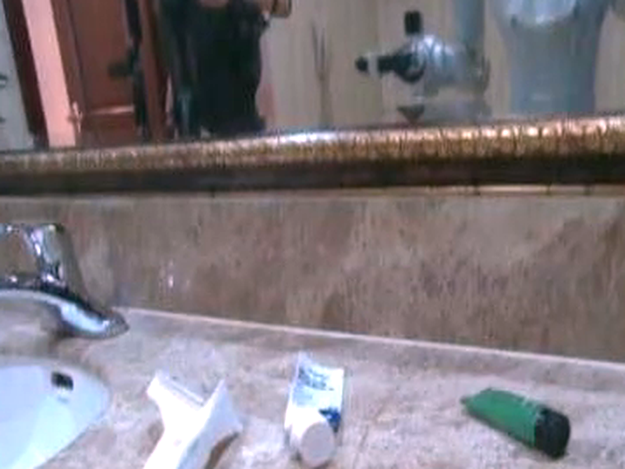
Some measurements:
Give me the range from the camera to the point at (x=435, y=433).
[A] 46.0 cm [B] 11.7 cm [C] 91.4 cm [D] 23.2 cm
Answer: A
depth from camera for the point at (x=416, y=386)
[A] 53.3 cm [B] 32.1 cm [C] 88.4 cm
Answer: A
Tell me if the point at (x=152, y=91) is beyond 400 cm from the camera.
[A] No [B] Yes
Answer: A
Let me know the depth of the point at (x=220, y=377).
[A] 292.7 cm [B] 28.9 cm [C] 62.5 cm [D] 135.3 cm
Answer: C
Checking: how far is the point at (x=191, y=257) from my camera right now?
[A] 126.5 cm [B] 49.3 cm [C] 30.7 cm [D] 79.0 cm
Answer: D
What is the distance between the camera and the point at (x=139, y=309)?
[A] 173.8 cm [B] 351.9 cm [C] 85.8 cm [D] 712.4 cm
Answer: C
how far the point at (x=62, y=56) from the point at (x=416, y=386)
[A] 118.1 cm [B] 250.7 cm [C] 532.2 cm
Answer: B
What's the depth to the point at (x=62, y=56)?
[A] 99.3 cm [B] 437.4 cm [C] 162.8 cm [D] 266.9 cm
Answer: D
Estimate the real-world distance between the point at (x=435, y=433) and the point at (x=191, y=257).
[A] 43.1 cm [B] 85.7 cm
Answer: A
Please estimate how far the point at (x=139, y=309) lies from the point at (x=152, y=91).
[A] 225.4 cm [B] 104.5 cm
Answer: B
